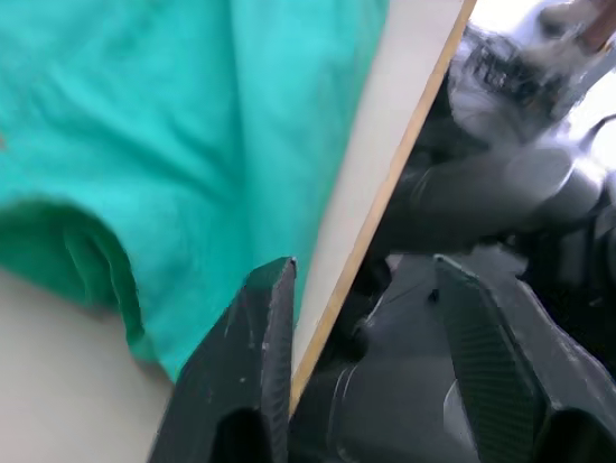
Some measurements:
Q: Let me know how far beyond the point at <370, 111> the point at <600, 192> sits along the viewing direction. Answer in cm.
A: ~18.3 centimeters
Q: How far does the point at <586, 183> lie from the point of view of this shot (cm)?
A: ~38.6 centimeters
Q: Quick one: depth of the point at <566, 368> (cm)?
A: ~6.0 centimeters
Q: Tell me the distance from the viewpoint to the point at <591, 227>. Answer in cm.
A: ~37.5 centimeters
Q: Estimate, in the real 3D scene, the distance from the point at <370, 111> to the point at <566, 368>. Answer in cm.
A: ~17.1 centimeters
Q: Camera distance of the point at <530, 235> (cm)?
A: ~41.5 centimeters
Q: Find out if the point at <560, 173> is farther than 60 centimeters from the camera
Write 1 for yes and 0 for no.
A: 0
